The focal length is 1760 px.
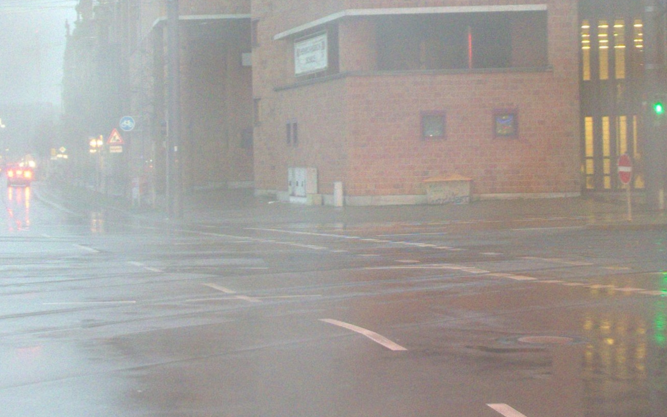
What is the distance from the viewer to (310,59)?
69013mm

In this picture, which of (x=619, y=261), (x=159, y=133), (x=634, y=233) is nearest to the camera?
(x=619, y=261)

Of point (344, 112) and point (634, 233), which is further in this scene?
point (344, 112)

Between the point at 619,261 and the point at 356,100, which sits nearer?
the point at 619,261

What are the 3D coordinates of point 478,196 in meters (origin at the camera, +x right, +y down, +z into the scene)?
(4.72, -0.39, 57.44)

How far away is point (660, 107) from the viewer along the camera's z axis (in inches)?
1998

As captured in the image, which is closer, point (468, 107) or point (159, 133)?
point (468, 107)

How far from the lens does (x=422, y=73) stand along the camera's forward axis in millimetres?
58964

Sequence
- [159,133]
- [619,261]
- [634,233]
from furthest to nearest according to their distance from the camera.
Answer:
[159,133]
[634,233]
[619,261]

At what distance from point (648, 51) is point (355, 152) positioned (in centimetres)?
1031

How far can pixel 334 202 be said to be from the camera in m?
62.8

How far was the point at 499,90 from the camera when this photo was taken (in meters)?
58.8

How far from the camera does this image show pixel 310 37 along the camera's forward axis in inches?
2713

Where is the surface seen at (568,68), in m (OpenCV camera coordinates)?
(7.78, -4.61, 58.53)

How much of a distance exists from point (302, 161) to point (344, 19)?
8.72 metres

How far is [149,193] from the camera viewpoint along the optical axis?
7173 cm

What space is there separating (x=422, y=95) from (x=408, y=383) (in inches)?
377

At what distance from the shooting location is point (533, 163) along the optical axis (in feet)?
193

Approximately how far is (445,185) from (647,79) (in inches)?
296

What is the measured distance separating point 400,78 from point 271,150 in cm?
1663

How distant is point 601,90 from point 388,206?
813 cm

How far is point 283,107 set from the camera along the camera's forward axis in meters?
74.0

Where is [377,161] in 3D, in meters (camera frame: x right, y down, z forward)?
(1.47, -1.57, 59.10)
